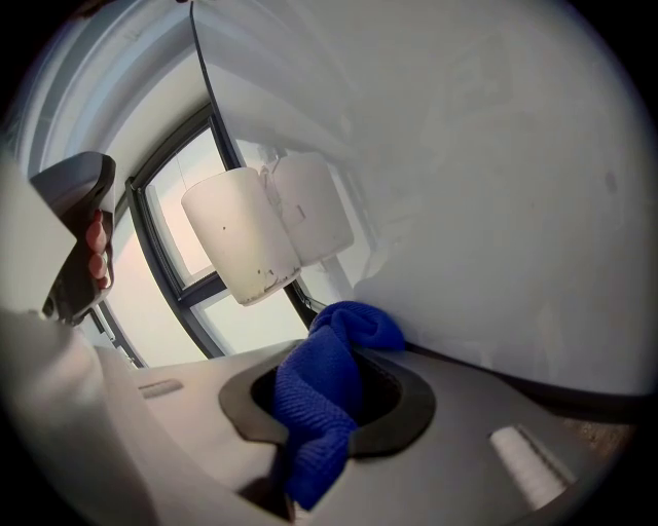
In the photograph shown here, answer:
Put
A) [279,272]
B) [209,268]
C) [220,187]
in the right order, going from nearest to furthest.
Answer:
[220,187], [279,272], [209,268]

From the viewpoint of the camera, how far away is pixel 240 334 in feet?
2.71

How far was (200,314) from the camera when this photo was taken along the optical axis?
753mm

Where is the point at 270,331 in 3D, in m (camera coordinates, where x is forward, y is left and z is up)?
(0.854, 0.353, -0.427)

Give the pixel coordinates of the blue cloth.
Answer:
(319, 396)

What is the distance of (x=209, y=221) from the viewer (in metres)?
0.09

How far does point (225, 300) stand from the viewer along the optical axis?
75.8cm

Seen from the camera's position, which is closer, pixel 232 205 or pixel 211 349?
pixel 232 205

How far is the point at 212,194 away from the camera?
0.287 feet

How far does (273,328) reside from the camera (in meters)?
0.85

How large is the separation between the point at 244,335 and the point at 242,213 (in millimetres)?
996

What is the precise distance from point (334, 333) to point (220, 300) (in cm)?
92.4

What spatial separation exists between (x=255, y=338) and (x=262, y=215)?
989mm

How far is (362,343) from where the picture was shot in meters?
0.09

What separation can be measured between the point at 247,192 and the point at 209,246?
4.9 cm

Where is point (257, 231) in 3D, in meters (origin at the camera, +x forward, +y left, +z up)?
(0.111, 0.055, 0.022)

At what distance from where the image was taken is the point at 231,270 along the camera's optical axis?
0.11m

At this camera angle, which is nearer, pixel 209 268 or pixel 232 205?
pixel 232 205
